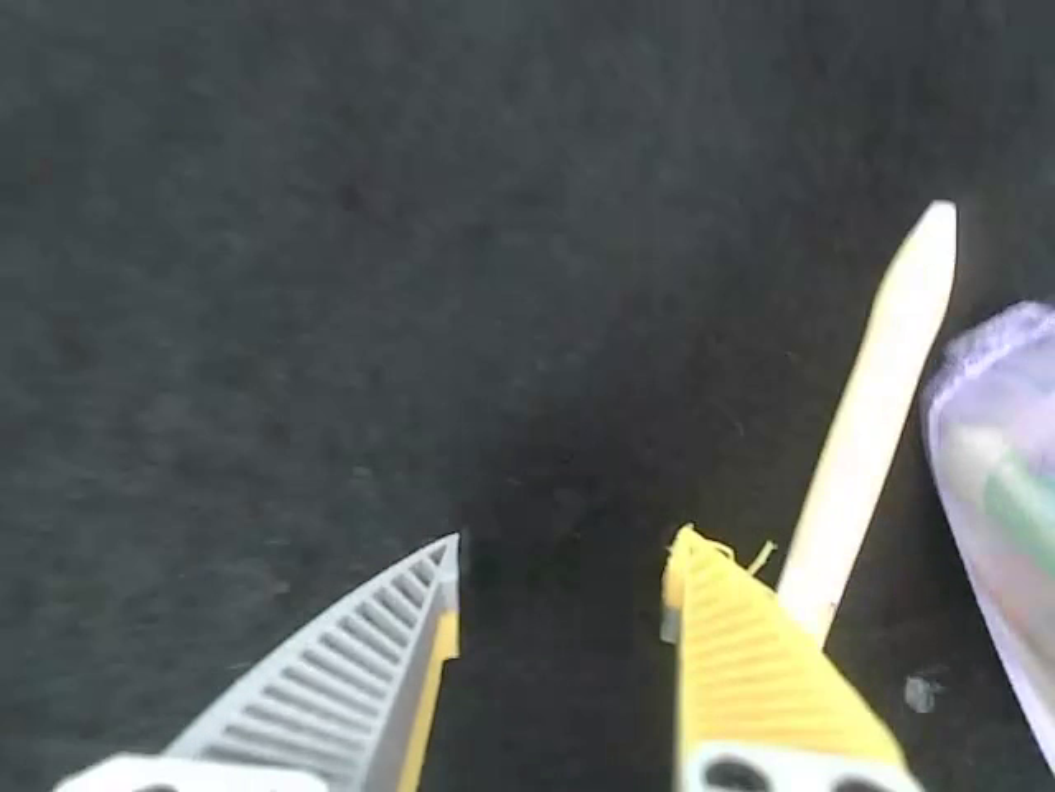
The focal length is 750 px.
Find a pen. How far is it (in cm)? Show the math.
Location: (866, 429)
Opposite edges: (840, 407), (902, 429)
Size in the image = sqrt((902 - 840)**2 + (429 - 407)**2) = 66 px
Actual size ~ 1.3 cm
Distance = focal length * actual size / size in the image = 750 * 1.3 / 66 = 14.8 cm
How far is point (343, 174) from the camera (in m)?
0.131
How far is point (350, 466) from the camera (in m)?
0.143
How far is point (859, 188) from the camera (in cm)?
14.6
